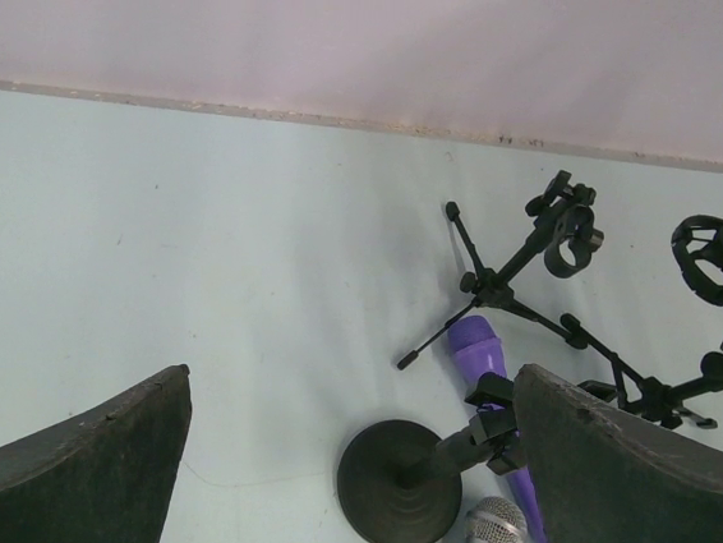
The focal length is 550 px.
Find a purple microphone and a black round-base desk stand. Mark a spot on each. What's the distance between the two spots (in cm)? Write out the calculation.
Purple microphone: pixel (471, 339), depth ~ 51.2 cm
Black round-base desk stand: pixel (400, 466), depth ~ 46.7 cm
Offset across the image ~ 12.7 cm
Depth offset = 51.2 - 46.7 = 4.5 cm
Straight-line distance = sqrt(offset across the image**2 + depth offset**2) = sqrt(12.7**2 + 4.5**2) = 13.5 cm
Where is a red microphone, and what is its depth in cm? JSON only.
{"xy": [494, 520], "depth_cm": 43.8}
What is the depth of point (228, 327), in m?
0.504
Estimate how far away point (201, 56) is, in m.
0.574
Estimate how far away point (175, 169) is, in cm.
56.7
